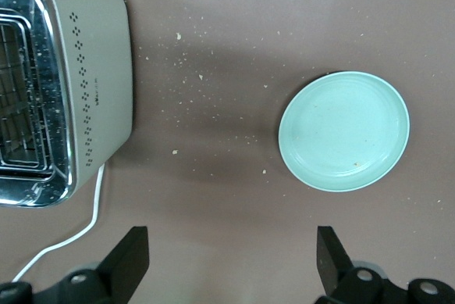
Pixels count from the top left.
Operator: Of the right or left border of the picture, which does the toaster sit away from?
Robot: Right
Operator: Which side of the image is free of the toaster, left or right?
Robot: Right
